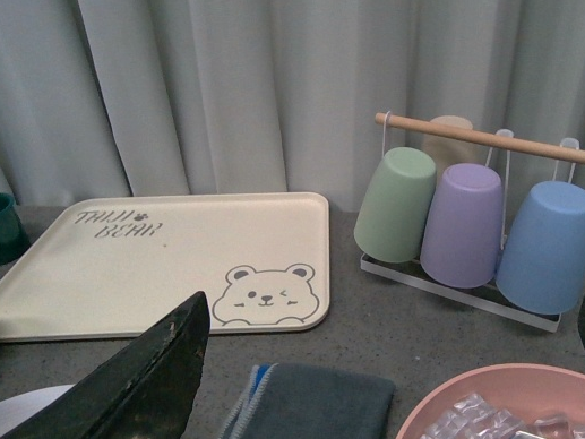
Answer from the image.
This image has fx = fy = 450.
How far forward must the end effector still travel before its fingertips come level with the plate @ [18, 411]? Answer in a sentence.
Only counting the approach direction, the plate @ [18, 411] is forward of the fingertip plane by 14.5 cm.
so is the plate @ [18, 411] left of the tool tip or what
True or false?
True
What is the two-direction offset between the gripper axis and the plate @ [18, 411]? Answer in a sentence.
The in-plane displacement from the gripper axis to the plate @ [18, 411] amounts to 26.8 cm to the left and 24.9 cm down.
